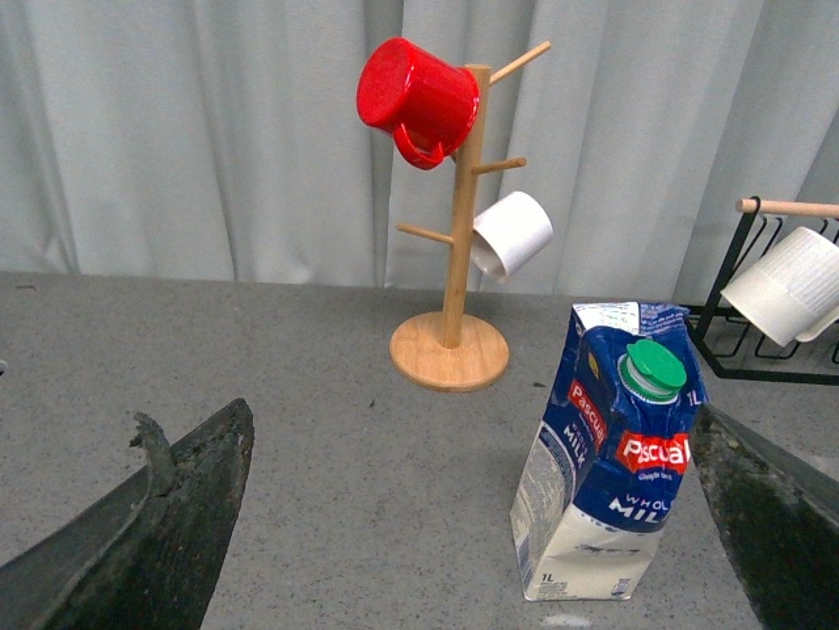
Q: Using the milk as the anchor, say whether the wooden mug tree is right or left of it in the image.
A: left
B: right
A: A
Q: Is my hand over to the right of the smooth white mug located at 514,234?
A: Yes
B: No
A: B
Q: The milk is the destination. Which way should the red mug located at 416,96 be pushed: left or right?
A: left
B: right
A: B
Q: Moving forward 0.5m, would the gripper's fingertips go farther than the smooth white mug located at 514,234?
A: Yes
B: No
A: A
